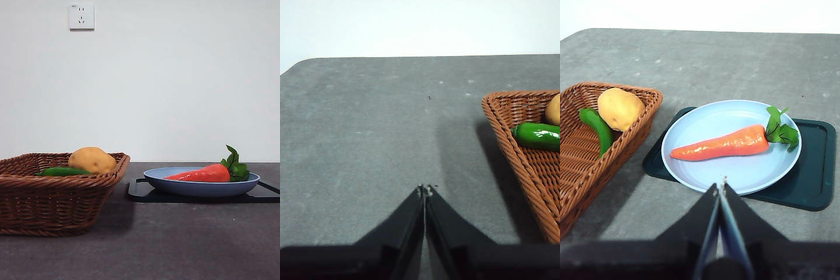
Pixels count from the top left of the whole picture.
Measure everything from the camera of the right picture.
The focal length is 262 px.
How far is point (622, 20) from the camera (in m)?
0.838
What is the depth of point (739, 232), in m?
0.083
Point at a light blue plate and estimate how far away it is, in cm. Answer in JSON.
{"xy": [698, 127], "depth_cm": 42.3}
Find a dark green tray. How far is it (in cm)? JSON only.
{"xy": [816, 169], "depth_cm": 34.7}
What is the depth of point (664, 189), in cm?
35.9
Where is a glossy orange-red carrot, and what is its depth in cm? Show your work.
Position in the image: (721, 144)
Endpoints: (682, 160), (764, 136)
Size in the image = sqrt((764 - 682)^2 + (160 - 136)^2) = 85 px
True size ≈ 11.9 cm
Distance from the camera = focal length * true size / size in the image = 262 * 11.9 / 85 = 36.7 cm
